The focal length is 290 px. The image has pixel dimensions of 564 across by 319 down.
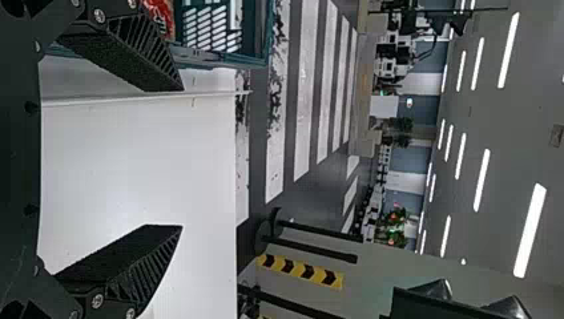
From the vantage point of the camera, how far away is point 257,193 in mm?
2524

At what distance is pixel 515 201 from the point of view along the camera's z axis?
13.036 ft

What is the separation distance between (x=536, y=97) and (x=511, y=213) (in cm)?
161.2

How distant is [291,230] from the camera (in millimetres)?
3255

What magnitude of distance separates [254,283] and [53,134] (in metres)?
2.665

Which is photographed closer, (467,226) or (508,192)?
(508,192)

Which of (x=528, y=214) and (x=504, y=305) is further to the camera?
(x=528, y=214)

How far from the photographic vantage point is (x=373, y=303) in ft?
7.564

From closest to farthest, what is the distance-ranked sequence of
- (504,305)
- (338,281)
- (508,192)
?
(504,305)
(338,281)
(508,192)

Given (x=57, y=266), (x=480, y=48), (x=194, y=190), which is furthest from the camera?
(x=480, y=48)

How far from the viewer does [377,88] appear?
8906 millimetres

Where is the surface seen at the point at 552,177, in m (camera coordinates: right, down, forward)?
(2.956, 0.211, 3.126)

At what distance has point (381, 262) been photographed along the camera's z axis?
106.72 inches

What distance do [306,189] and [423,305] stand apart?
2458mm

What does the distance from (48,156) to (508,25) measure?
708.1 cm

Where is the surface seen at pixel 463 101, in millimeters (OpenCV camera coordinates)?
(5213, -1628, 8230)

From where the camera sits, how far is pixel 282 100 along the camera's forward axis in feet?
9.099

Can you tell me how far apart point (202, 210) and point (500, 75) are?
6553 mm

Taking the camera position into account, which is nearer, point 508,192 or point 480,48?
point 508,192

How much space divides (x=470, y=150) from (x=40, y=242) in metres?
8.004

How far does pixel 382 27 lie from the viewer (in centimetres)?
604.6

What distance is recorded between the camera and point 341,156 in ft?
19.422

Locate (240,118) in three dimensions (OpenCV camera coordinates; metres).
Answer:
(-0.306, -0.286, 2.101)
